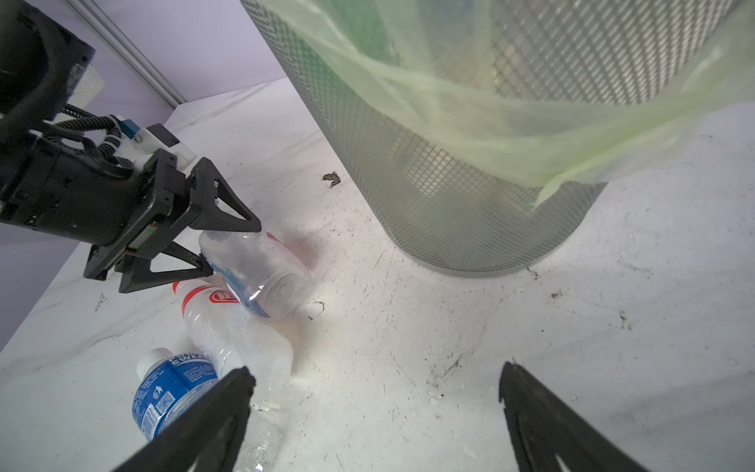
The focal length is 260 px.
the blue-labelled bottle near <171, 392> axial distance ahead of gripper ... 74 mm.
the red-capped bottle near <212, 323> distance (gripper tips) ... 212 mm.
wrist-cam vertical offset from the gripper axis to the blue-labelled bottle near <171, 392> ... Down by 119 mm.
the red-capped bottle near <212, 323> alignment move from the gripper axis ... Left by 150 mm / down by 93 mm.
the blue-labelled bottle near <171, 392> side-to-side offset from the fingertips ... Left by 165 mm.
